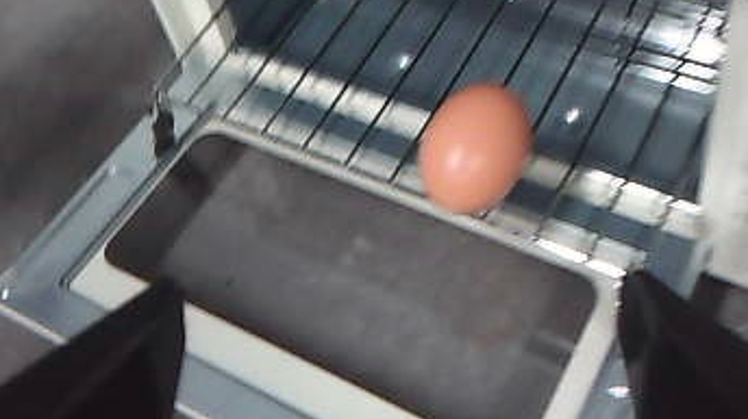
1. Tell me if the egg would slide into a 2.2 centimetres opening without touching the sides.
no
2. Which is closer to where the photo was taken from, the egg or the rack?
egg
